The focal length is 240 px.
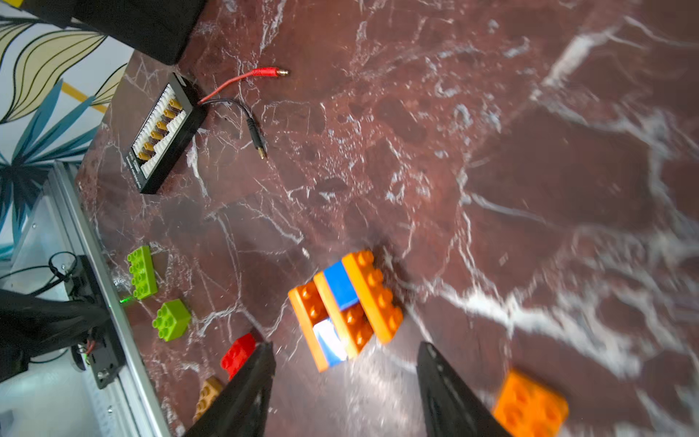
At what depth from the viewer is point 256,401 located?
79 mm

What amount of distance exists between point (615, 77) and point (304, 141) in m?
0.228

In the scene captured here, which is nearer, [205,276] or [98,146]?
[205,276]

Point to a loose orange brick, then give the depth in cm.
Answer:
(529, 407), 15.5 cm

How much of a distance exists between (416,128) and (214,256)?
10.24 inches

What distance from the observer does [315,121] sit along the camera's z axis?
0.242 metres

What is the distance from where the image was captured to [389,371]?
0.672ft

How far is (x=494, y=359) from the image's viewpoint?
0.572ft

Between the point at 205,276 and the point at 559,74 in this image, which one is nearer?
the point at 559,74

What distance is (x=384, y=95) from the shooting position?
8.40 inches

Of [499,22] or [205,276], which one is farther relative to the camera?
[205,276]

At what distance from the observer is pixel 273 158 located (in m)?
0.262

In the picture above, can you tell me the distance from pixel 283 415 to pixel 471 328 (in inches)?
7.97

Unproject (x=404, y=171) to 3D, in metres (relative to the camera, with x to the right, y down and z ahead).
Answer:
(0.050, -0.033, 0.205)

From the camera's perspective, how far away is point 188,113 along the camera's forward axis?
0.293 metres

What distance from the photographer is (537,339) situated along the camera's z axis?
6.48 inches

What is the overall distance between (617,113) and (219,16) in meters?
0.394

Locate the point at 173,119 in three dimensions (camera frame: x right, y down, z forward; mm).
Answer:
(-213, -111, 307)
